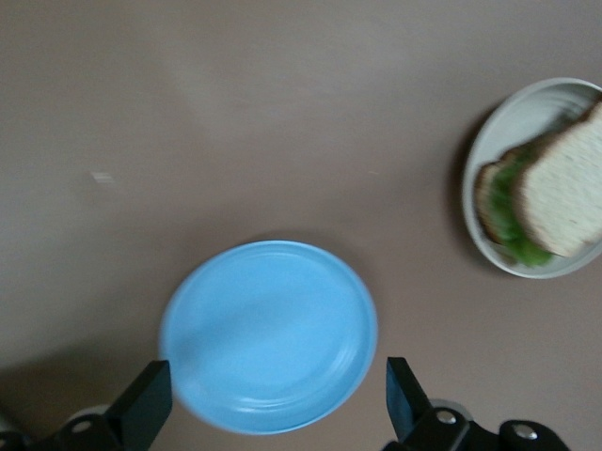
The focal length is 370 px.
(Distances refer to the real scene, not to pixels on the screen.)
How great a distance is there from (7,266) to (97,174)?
11.1cm

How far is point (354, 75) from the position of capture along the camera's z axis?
331 mm

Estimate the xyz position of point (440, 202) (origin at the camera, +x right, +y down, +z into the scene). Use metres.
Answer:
(0.140, -0.028, 0.372)

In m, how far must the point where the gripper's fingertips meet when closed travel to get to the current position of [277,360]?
0.212

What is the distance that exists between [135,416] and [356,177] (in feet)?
0.910

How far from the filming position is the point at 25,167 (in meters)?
0.298

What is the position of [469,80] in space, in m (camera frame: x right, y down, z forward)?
(0.161, -0.145, 0.351)

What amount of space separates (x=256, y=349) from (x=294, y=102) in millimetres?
237

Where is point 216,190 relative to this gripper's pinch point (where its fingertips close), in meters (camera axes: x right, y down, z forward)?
(-0.068, -0.098, 0.164)

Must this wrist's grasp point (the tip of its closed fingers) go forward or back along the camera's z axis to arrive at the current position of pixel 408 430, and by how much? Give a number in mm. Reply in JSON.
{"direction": "back", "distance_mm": 49}

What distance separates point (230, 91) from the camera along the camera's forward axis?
0.315 metres

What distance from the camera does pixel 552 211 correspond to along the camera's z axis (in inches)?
13.29

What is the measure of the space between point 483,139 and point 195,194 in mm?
276

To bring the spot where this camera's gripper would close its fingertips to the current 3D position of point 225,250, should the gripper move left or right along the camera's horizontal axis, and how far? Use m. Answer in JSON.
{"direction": "left", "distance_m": 0.063}

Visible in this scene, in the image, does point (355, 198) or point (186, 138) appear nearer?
point (186, 138)

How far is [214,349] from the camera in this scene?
0.349m

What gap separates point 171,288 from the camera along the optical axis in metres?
0.339

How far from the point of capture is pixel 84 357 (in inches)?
13.26

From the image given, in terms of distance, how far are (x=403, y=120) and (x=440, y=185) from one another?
77 millimetres

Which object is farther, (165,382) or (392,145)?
(392,145)

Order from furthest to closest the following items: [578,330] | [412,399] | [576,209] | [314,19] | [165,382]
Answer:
1. [578,330]
2. [576,209]
3. [314,19]
4. [165,382]
5. [412,399]

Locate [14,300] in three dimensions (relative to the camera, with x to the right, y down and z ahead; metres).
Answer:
(-0.254, 0.062, 0.316)

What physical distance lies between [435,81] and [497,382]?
350 mm

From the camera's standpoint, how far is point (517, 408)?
0.443m

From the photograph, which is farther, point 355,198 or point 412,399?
point 355,198

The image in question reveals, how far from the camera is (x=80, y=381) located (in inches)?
13.41

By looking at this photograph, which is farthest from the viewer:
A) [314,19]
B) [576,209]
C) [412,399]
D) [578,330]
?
[578,330]
